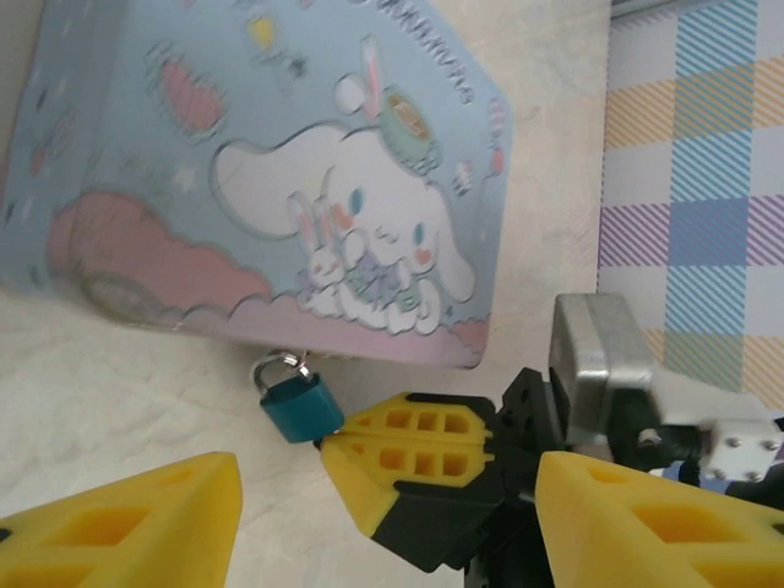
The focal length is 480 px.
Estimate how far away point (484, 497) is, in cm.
17.0
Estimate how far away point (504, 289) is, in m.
0.411
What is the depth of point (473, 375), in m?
0.372
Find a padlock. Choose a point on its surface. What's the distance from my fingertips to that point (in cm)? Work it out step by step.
Where the fingertips would meet: pixel (389, 477), depth ≈ 9.3 cm
Padlock: pixel (300, 404), depth ≈ 17.5 cm
Forward = object depth - fingertip depth = 17.5 - 9.3 = 8.2 cm
Right of the fingertips ≈ -3.2 cm
Down from the fingertips ≈ 0.5 cm
Distance = √(forward² + right² + down²) = √(8.2² + (-3.2)² + 0.5²) = 8.8 cm
